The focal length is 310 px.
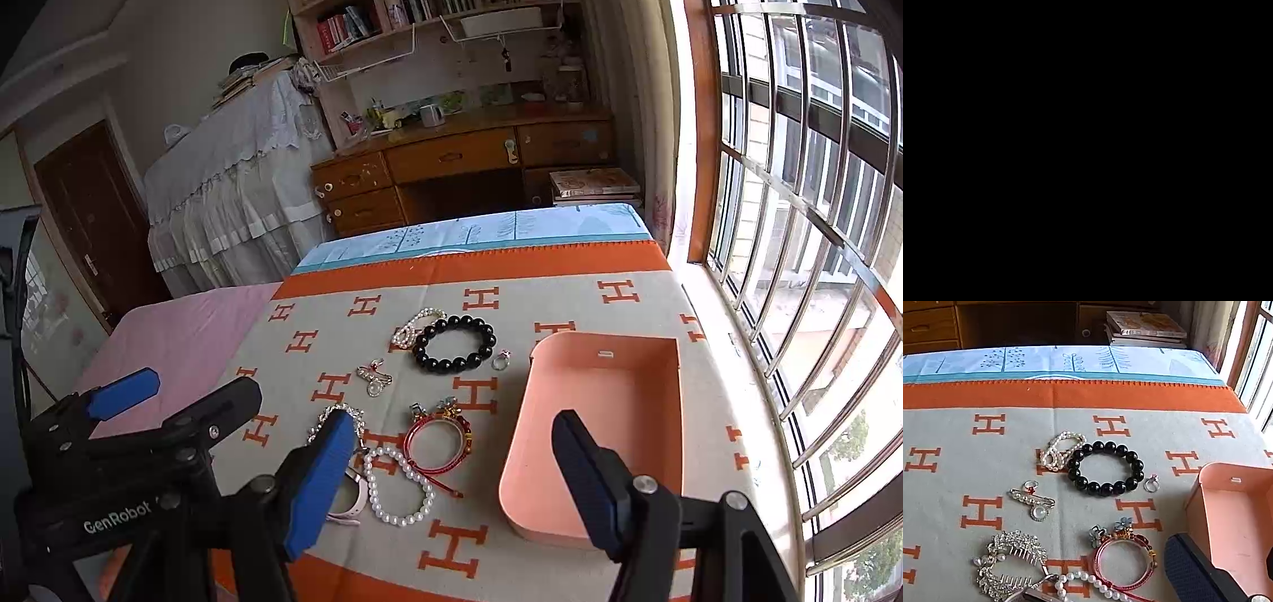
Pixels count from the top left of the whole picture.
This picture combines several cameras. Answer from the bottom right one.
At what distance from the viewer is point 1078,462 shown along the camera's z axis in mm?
380

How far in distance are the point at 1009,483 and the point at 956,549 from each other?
103mm

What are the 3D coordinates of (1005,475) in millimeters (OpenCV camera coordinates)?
(-98, 29, 366)

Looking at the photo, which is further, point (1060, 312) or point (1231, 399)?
point (1060, 312)

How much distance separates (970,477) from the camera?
357mm

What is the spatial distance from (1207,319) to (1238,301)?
12.8cm

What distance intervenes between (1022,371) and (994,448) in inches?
7.65

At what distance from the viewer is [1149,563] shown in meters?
0.30

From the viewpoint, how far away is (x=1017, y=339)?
4.590ft

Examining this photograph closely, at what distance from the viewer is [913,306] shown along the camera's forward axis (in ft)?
3.41

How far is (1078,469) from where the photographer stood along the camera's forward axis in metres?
0.37

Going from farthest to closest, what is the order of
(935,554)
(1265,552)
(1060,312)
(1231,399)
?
(1060,312)
(1231,399)
(1265,552)
(935,554)

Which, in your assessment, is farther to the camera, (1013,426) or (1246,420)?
(1246,420)

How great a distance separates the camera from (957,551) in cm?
28.9

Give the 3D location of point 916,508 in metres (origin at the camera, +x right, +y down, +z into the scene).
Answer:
(-0.196, 0.067, 0.317)

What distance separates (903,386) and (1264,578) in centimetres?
62.2

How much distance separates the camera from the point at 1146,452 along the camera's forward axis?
1.366ft
